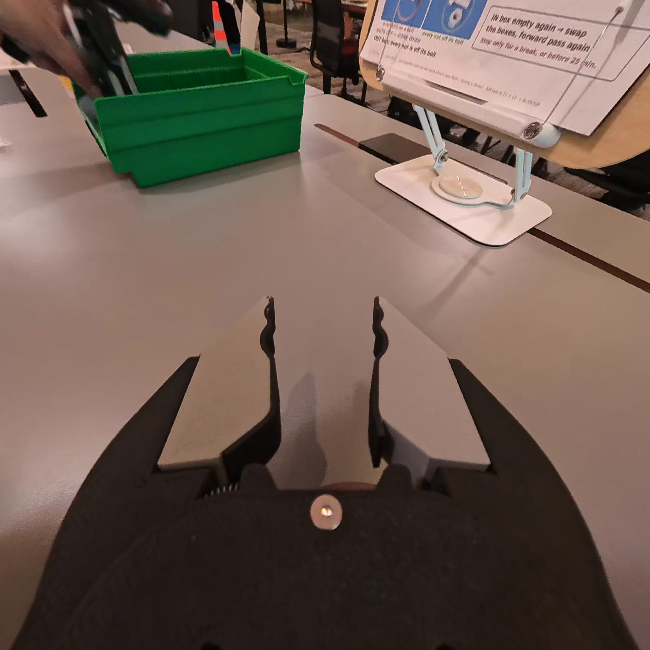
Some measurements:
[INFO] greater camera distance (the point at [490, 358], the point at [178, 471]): point at [490, 358]
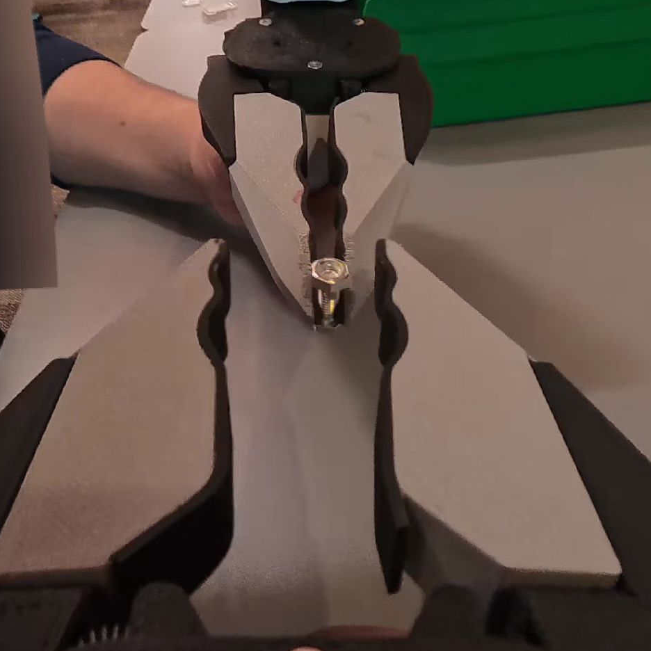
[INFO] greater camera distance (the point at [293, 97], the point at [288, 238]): point at [293, 97]
